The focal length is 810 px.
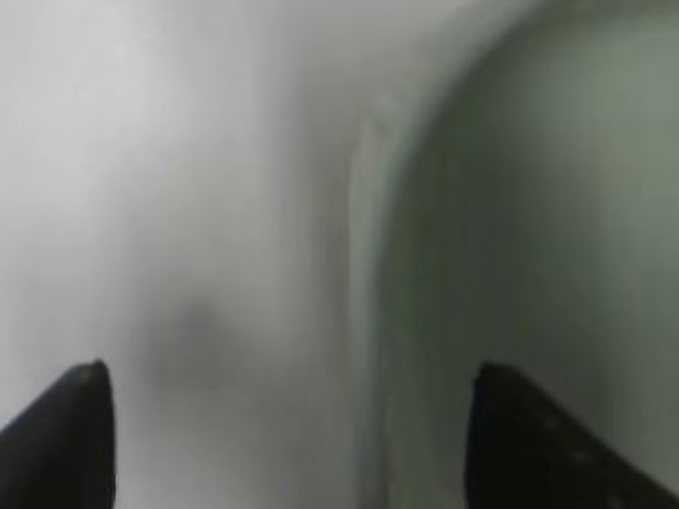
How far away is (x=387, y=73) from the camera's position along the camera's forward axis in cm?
16.7

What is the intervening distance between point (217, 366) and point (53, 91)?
6.9 centimetres

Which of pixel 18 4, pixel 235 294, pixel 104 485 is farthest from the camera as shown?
pixel 235 294

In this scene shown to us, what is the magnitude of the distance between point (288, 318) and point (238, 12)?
6.6 cm

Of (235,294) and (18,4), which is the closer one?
(18,4)

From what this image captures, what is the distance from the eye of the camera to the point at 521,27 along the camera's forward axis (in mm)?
166

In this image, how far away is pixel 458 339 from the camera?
182 millimetres

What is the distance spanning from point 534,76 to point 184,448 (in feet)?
0.365

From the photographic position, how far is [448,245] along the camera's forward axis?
0.176 meters

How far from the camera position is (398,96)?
0.553 ft

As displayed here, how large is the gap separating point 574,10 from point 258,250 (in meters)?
0.081

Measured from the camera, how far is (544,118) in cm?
17.1

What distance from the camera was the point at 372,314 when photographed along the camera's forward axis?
7.15 inches

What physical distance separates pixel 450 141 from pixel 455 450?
71mm

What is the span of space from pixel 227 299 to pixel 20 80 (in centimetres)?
6.3

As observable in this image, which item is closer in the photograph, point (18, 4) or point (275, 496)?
point (18, 4)

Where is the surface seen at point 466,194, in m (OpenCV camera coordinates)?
(0.027, -0.013, 0.173)

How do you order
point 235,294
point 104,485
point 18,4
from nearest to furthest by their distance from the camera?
point 104,485 < point 18,4 < point 235,294

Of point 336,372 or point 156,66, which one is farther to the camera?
point 336,372

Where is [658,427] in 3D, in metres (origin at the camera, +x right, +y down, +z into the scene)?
(0.071, 0.038, 0.193)

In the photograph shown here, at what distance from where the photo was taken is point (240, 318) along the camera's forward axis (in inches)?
7.04

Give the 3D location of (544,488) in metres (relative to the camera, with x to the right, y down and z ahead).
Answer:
(0.022, 0.026, 0.094)

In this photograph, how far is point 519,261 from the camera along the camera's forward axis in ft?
0.587
